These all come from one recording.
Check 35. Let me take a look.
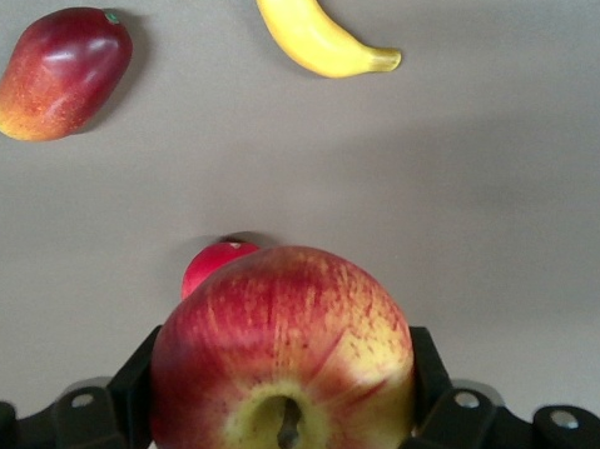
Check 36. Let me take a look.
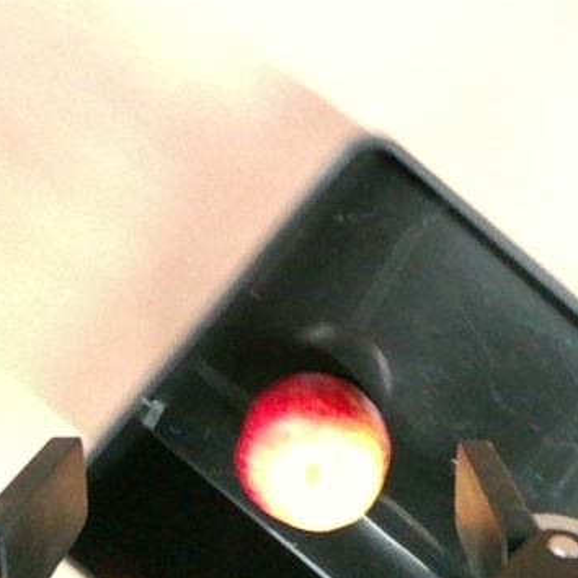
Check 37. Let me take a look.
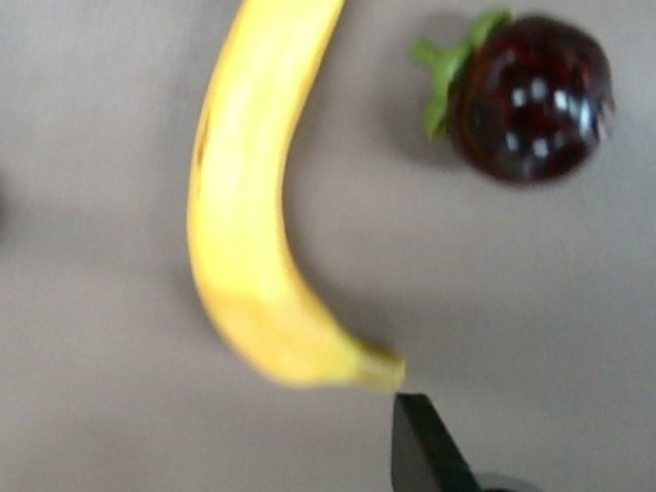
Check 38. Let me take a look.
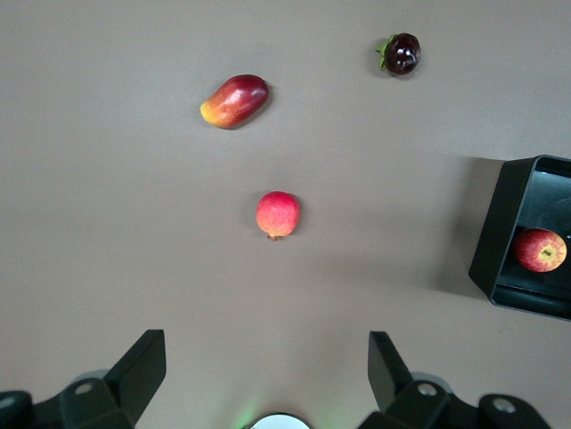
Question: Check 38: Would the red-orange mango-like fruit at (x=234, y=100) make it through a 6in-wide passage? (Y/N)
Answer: Y

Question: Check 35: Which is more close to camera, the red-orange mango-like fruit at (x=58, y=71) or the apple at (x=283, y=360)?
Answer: the apple

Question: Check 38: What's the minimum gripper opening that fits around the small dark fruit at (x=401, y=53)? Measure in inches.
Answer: 2.4in

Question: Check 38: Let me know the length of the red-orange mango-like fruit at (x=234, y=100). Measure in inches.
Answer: 4.5in

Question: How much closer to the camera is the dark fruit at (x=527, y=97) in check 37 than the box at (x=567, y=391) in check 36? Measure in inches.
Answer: 4.2in

